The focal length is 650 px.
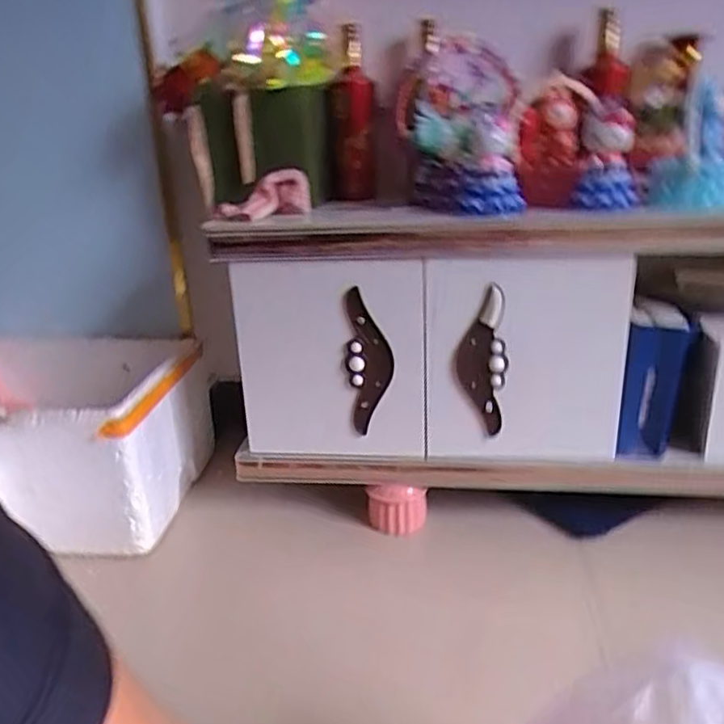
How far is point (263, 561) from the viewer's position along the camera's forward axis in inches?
41.60

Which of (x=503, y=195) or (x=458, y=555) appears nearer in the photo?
(x=503, y=195)

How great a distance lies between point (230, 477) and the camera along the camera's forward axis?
3.680 feet

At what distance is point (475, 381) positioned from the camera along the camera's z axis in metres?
0.88

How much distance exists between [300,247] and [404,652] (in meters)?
0.62

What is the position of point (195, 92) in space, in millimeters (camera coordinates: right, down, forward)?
(-231, -373, 894)

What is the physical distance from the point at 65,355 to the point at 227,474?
1.186 ft

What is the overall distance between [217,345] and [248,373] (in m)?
0.29

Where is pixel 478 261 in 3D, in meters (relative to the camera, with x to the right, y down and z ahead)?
(0.145, -0.125, 0.809)

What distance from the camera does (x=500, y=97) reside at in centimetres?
88.2

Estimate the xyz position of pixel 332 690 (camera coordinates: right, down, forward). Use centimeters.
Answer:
(-4.5, 49.7, 98.3)

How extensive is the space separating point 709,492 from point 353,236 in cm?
59.6

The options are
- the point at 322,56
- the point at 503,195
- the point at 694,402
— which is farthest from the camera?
the point at 322,56

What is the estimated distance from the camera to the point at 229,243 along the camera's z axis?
84.2cm

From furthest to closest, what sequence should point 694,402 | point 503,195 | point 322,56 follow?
point 322,56
point 694,402
point 503,195

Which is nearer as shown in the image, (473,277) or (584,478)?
(473,277)

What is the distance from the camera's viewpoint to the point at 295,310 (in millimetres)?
869

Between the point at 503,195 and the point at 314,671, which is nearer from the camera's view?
the point at 503,195

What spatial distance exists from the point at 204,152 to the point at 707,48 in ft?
2.38

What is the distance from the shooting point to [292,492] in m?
1.08

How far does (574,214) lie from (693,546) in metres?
0.50

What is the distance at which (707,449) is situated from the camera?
2.895 ft

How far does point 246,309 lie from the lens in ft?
2.87
